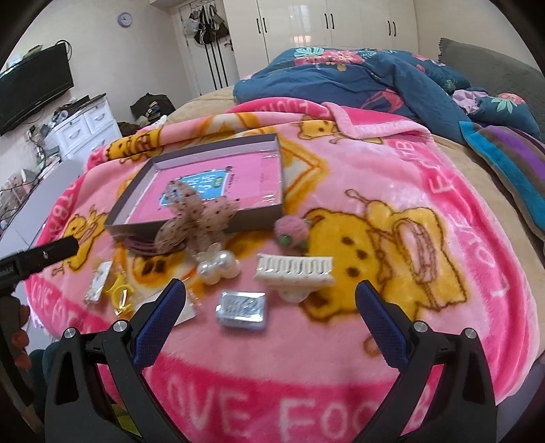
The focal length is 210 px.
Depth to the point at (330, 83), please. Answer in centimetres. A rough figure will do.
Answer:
Somewhere near 47 cm.
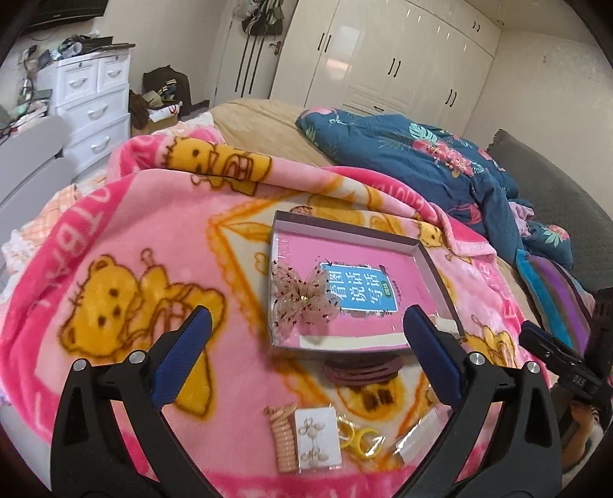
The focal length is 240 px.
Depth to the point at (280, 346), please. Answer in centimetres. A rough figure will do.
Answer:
Somewhere near 22 cm.
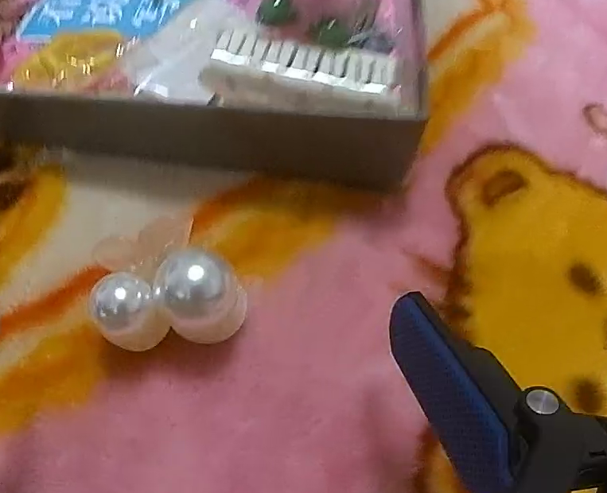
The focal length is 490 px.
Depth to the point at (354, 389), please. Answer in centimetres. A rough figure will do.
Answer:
Somewhere near 15 cm.
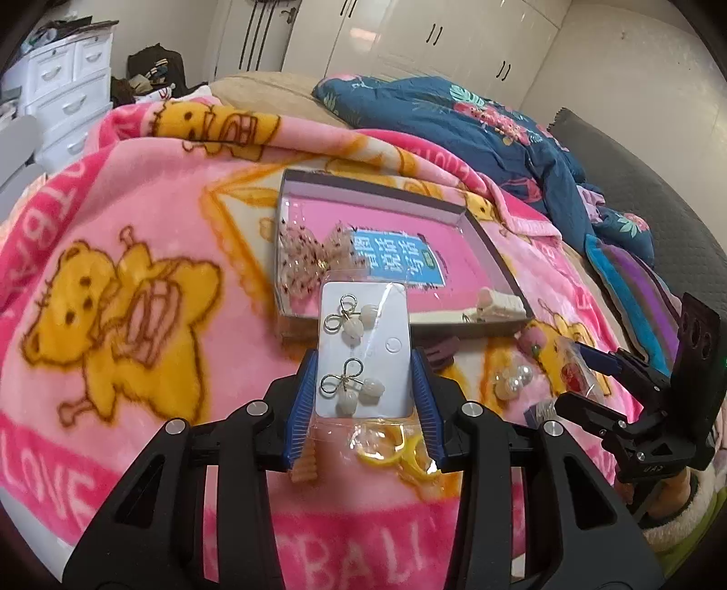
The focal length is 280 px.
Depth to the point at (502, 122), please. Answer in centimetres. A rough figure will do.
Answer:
Somewhere near 56 cm.
